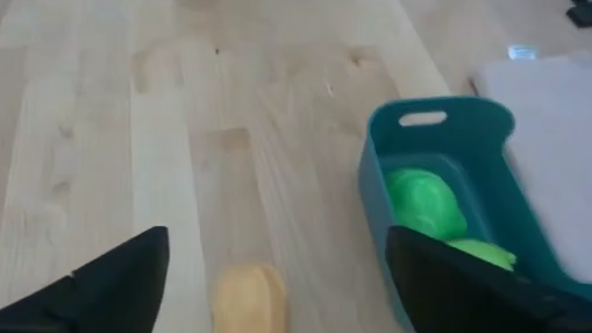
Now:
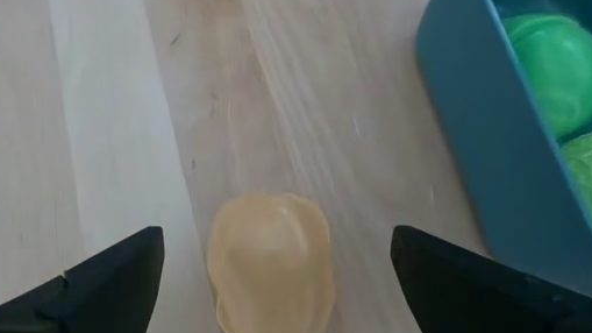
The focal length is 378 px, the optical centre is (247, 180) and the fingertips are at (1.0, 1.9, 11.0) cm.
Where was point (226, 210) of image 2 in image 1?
[225, 271]
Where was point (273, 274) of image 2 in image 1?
[248, 308]
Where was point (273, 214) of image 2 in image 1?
[252, 273]
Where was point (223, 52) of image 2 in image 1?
[235, 172]
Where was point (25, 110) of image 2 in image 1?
[109, 198]
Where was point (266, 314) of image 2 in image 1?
[242, 332]
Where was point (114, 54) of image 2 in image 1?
[167, 167]
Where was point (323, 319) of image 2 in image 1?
out of view
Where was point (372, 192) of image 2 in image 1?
[320, 267]
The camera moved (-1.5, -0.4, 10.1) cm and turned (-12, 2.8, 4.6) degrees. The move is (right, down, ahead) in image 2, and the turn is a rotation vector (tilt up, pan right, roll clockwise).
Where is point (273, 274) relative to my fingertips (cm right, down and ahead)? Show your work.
In image 1: (248, 308)
Lens distortion: small
With the camera's turn undone = (248, 308) rotated by (12, -2.8, -4.6) degrees = (237, 225)
Disparity in y = 225 - 274 = -49 px
Pixels from centre = 225 - 180 = 45 px
Depth = (focal length * move down - pixels from centre * move ahead) / disparity = (378 * (-0.4) - 45 * 10.1) / (-49) = (-151.2 - 454.5) / (-49) = -605.7 / (-49) = 12.4 cm
Right of the camera = (x - centre x) * depth / focal length = (273 - 247) * 12.4 / 378 = 0.9 cm
Down from the camera = (y - centre y) * depth / focal length = (274 - 180) * 12.4 / 378 = 3.1 cm
Offset = (right, down, depth) - fingertips = (0.9, 3.1, 12.4) - (1.0, 1.9, 11.0) = (-0.1, 1.2, 1.4) cm
Between the fingers? maybe
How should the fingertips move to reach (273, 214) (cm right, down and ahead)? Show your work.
In image 1: (252, 273)
Lens distortion: small
With the camera's turn undone = (252, 273) rotated by (12, -2.8, -4.6) degrees = (238, 192)
Disparity in x = 238 - 273 = -35 px
Pixels from centre = 238 - 247 = -9 px
Depth = (focal length * move right - pixels from centre * move ahead) / disparity = (378 * (-1.5) - (-9) * 10.1) / (-35) = (-567 - (-90.9)) / (-35) = -476.1 / (-35) = 13.6 cm
Right of the camera = (x - centre x) * depth / focal length = (273 - 247) * 13.6 / 378 = 0.9 cm
Down from the camera = (y - centre y) * depth / focal length = (214 - 180) * 13.6 / 378 = 1.2 cm
Offset = (right, down, depth) - fingertips = (0.9, 1.2, 13.6) - (1.0, 1.9, 11.0) = (-0.1, -0.7, 2.6) cm
Between the fingers? no
